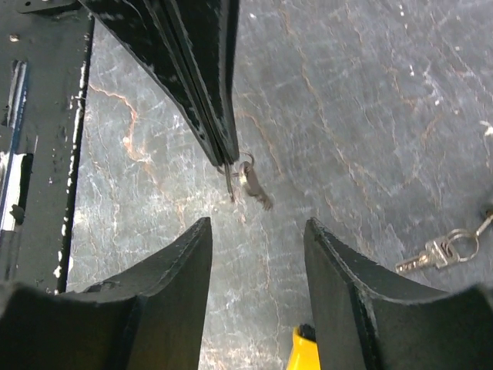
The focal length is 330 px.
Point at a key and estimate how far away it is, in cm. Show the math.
Location: (439, 256)
Edge pixels: (395, 267), (453, 248)
Span in the image = √((453 − 395)² + (267 − 248)²) = 61 px
Actual span ≈ 4.0 cm
Distance from the camera = focal length × actual span / span in the image = 330 × 4.0 / 61 = 21.6 cm
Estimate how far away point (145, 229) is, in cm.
26.0
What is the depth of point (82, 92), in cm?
30.9
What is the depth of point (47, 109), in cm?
30.8
